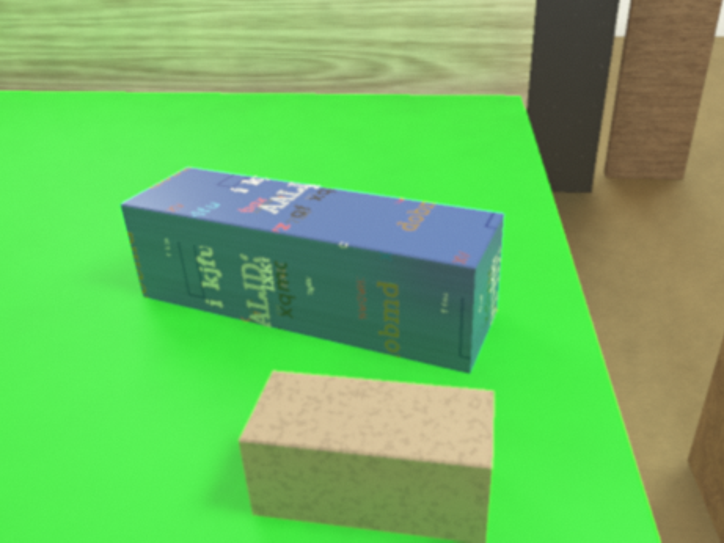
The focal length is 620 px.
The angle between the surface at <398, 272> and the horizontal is 90°.
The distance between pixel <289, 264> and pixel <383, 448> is 5.5 in.
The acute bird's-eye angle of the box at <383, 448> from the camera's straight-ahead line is 77°.
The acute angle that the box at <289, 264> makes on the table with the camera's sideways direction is 24°.
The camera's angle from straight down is 59°.
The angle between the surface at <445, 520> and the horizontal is 90°.
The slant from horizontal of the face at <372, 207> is 0°.
